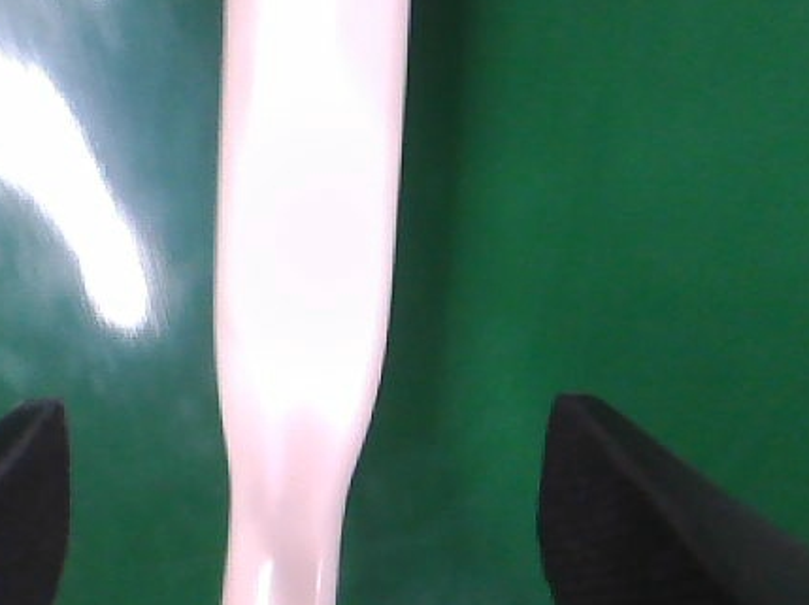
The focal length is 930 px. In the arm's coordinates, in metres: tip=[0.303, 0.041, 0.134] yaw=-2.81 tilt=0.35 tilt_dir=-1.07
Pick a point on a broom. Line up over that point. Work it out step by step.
Broom: pixel (306, 245)
Spot straight below the gripper: (322, 368)
Error right in the image ~ -0.004 m
Error up in the image ~ 0.026 m
Image right, in the arm's axes = (cos(yaw), sin(yaw)) = (cos(-2.81), sin(-2.81)) = (-0.946, -0.326)
Image up, in the arm's axes = (-sin(yaw), cos(yaw)) = (0.326, -0.946)
Move = error right * image right + error up * image up = -0.004 * (-0.946, -0.326) + 0.026 * (0.326, -0.946) = (0.012, -0.023) m
New position = tip + move = (0.303, 0.041) + (0.012, -0.023) = (0.315, 0.018) m
Length of the move = sqrt(0.012**2 + (-0.023)**2) = 0.026 m
Already lined up (within 0.02 m)? 0.026 >= 0.02, so no
